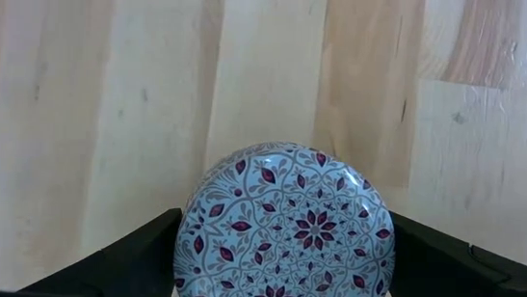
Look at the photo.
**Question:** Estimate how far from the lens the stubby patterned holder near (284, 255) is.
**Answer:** 3.3 inches.

